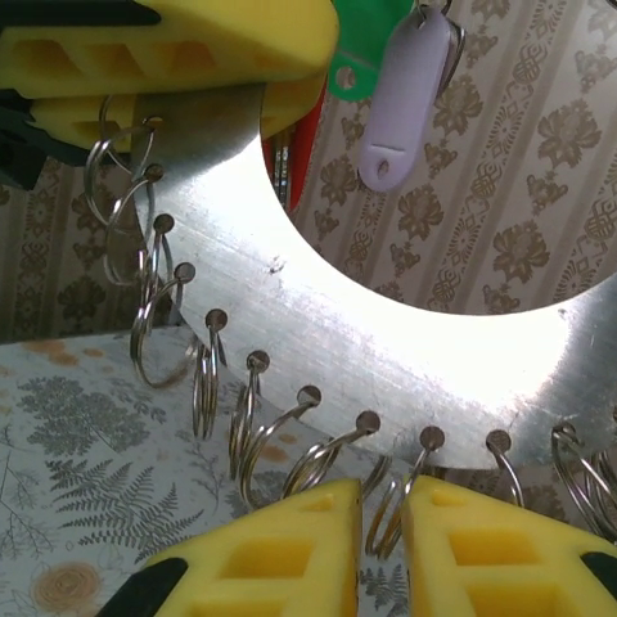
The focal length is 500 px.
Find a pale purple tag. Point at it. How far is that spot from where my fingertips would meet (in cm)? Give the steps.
Where the fingertips would meet: at (382, 499), depth ≈ 9.3 cm
Pale purple tag: at (405, 97), depth ≈ 13.0 cm
Ahead = object depth − fingertip depth = 13.0 − 9.3 = 3.7 cm
Right of the fingertips ≈ 0.6 cm
Down from the fingertips ≈ -9.0 cm
Distance = √(ahead² + right² + down²) = √(3.7² + 0.6² + (-9.0)²) = 9.7 cm
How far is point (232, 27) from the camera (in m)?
0.090
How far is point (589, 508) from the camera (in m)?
0.086
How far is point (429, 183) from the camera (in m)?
0.643
